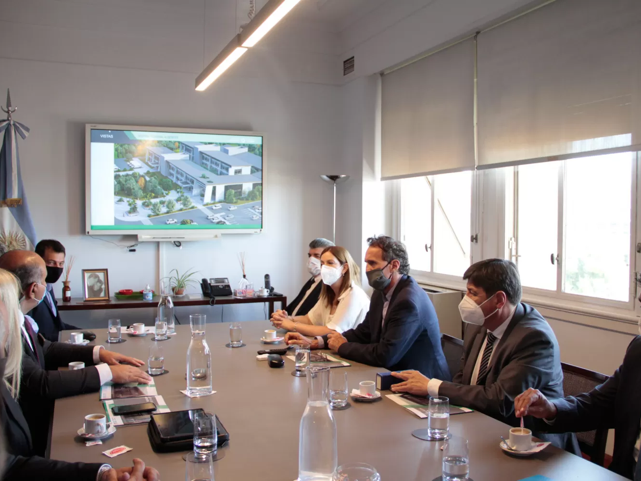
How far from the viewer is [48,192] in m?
5.42

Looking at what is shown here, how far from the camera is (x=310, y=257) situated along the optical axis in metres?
4.52

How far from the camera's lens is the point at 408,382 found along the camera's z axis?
7.29 ft

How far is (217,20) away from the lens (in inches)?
229

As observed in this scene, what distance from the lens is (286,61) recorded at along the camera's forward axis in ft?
20.4

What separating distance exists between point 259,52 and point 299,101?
2.24 ft

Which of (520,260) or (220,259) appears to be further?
(220,259)

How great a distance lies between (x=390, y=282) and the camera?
10.1 feet

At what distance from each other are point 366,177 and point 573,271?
2616 mm

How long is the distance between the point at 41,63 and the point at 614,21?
16.1 ft

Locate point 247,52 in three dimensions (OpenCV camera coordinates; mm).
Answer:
(-793, -2044, 6057)

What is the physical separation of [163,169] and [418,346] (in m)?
3.75

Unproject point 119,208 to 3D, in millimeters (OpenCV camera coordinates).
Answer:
(-1978, -320, 5539)

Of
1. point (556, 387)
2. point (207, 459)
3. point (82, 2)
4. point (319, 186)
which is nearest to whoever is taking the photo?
point (207, 459)

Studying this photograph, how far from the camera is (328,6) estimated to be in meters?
5.71

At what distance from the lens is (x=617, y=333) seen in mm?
3434

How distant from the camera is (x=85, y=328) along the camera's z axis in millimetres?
5579

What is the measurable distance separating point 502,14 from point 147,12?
3497 mm

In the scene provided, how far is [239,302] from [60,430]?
360 cm

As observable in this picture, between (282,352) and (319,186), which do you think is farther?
(319,186)

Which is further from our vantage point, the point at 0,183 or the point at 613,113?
the point at 0,183

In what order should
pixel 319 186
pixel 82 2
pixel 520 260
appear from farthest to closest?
pixel 319 186, pixel 82 2, pixel 520 260

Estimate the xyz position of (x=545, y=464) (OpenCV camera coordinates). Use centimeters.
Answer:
(64, 64, 157)
